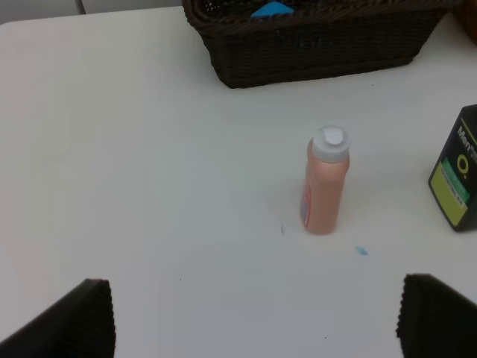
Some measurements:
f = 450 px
**Should the robot shift its gripper right or left to make more space between the gripper and the black pump bottle seen at x=458, y=180?**
Left.

**Should the gripper move to the right or to the left in order to line up with the pink bottle seen at x=327, y=183?**
Right.

**Would the fingertips stop short of being level with the pink bottle seen at x=327, y=183 if the gripper moved 50 cm the way it points?**
No.

